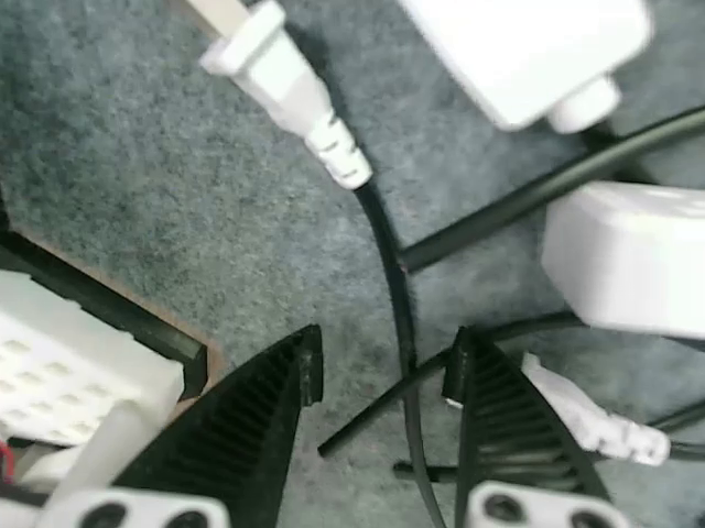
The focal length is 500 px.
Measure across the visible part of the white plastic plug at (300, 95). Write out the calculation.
True span ≈ 3.8 cm
Endpoints: (237, 31), (368, 163)
Apparent span = √((368 - 237)² + (163 - 31)²) = 186 px
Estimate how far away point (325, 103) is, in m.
0.100
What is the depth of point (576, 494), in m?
0.077
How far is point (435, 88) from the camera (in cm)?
10.5
